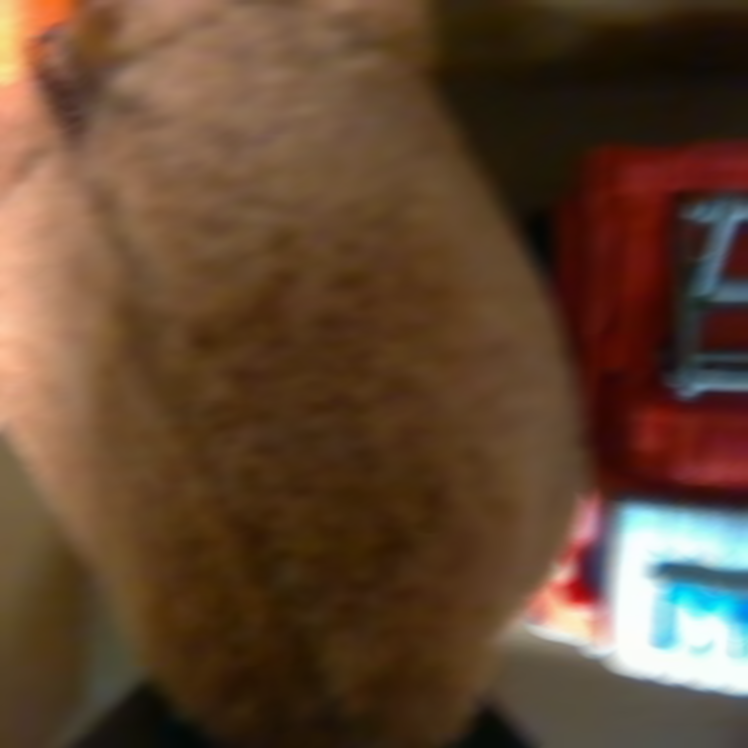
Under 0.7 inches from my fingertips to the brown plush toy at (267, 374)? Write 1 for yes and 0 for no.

0

